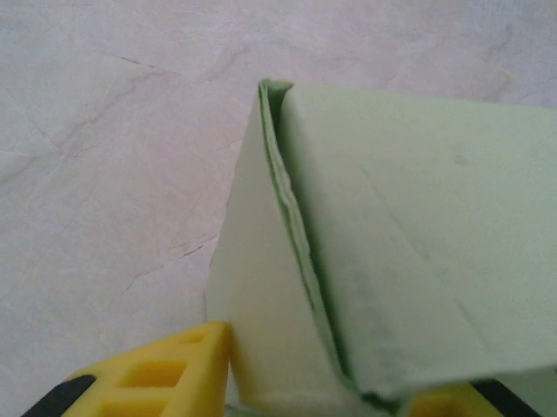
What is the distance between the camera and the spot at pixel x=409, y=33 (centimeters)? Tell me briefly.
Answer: 27.0 cm from the camera.
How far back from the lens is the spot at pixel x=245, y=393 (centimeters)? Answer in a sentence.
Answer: That's 8.6 cm.
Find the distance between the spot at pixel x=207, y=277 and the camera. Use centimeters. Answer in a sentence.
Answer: It's roughly 13.2 cm from the lens.
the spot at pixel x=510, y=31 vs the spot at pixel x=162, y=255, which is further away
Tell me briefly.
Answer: The spot at pixel x=510, y=31, I'd say.
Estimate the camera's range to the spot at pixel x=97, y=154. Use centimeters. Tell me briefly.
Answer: 14.8 cm or so.
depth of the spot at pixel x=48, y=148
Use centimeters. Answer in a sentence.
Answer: I'd estimate 14.4 cm.
